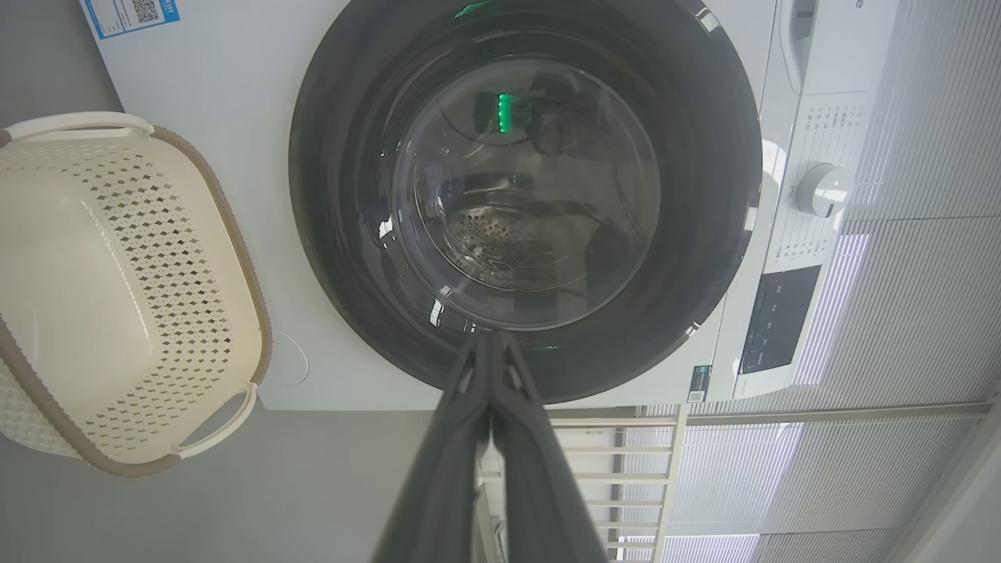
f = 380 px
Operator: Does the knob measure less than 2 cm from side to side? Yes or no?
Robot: No.
